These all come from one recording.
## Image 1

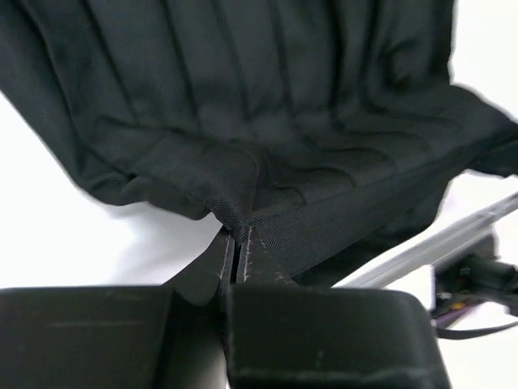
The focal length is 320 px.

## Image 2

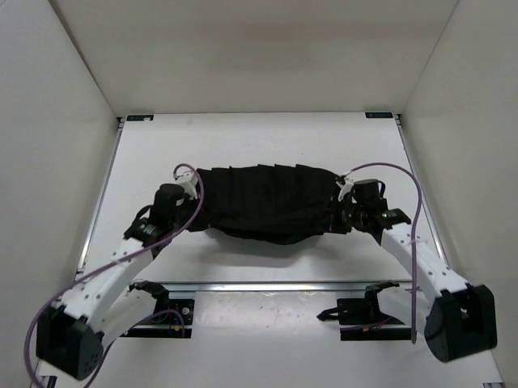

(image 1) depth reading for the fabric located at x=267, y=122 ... 259 mm.
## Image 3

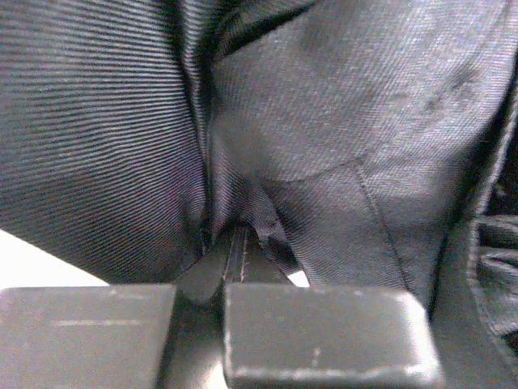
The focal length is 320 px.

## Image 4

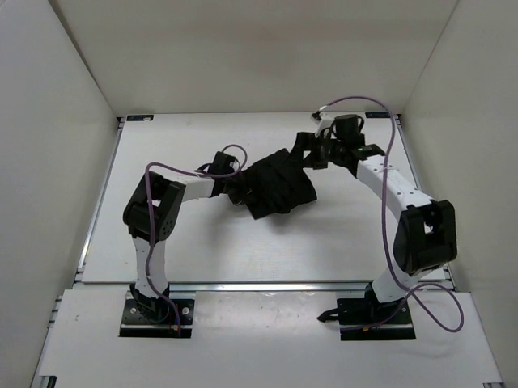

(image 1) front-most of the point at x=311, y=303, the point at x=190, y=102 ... The point at x=311, y=303.
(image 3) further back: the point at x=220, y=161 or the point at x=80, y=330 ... The point at x=220, y=161.
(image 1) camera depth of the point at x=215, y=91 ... 234 mm.
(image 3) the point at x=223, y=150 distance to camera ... 141 mm.
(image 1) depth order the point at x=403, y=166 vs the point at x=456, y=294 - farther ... The point at x=456, y=294.
